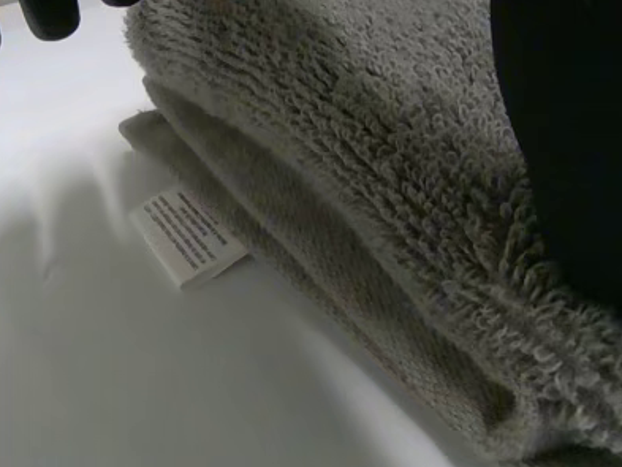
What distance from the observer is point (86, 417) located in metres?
0.256

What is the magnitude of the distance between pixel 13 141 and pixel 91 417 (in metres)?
0.229

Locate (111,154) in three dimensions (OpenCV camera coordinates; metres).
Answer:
(-0.129, -0.051, 0.390)

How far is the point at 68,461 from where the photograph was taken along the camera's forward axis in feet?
0.794

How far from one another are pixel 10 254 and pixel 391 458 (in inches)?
8.86

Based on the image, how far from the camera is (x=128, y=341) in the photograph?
284mm

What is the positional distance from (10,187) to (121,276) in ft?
0.375

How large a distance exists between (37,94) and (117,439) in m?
0.300

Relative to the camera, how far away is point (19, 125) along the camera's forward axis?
414 mm

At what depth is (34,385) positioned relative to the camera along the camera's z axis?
26.7 centimetres

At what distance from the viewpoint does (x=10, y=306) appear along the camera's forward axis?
11.77 inches

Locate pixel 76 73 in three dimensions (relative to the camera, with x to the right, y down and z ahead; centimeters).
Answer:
(-18.1, -12.4, 46.4)

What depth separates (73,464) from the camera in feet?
0.790

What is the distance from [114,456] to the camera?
244mm

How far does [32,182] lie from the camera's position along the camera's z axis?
369 mm

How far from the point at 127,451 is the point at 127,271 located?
0.102m

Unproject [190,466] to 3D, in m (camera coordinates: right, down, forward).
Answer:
(-0.048, 0.092, 0.241)
